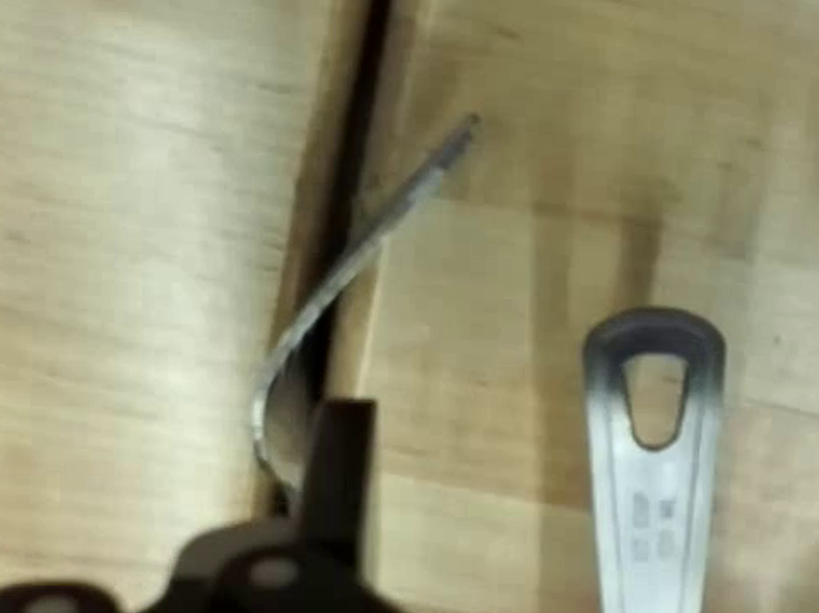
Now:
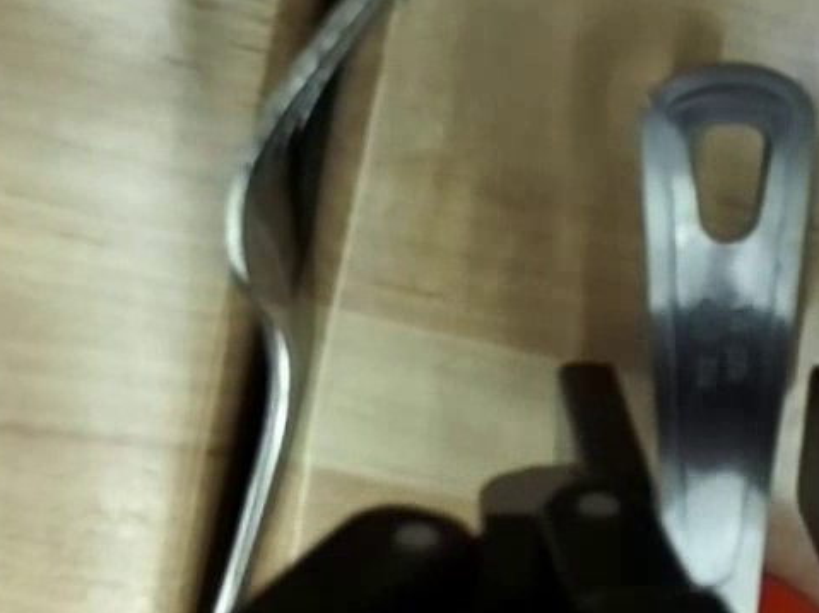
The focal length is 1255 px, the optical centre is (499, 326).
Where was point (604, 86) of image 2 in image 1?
[562, 292]
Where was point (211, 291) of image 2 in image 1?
[241, 454]
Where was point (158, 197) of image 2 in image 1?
[194, 381]
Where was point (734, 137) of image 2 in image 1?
[659, 368]
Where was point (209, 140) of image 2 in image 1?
[236, 338]
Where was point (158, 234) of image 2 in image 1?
[195, 410]
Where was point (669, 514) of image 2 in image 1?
out of view
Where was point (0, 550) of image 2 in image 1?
out of view
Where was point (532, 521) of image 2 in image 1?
on the gripper
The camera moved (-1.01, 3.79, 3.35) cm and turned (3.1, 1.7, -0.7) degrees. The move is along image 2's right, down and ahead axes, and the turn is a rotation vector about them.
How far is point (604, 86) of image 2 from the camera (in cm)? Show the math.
Match in image 1: (562, 292)
Lens distortion: small
Without the rotation = (562, 292) rotated by (-3.1, -1.7, 0.7) degrees = (525, 360)
Parallax in y = 360 - 86 = 274 px
Pixels from centre = 360 - 326 = 34 px
Depth = (focal length * move down - pixels from centre * move ahead) / parallax = (1255 * 3.79 - 34 * 3.35) / 274 = (4756.45 - 113.9) / 274 = 4642.55 / 274 = 16.9 cm
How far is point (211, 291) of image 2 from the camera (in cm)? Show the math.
Match in image 1: (241, 454)
Lens distortion: small
Without the rotation = (241, 454) rotated by (-3.1, -1.7, 0.7) degrees = (198, 521)
Parallax in y = 521 - 291 = 230 px
Pixels from centre = 521 - 326 = 195 px
Depth = (focal length * move down - pixels from centre * move ahead) / parallax = (1255 * 3.79 - 195 * 3.35) / 230 = (4756.45 - 653.25) / 230 = 4103.2 / 230 = 17.8 cm
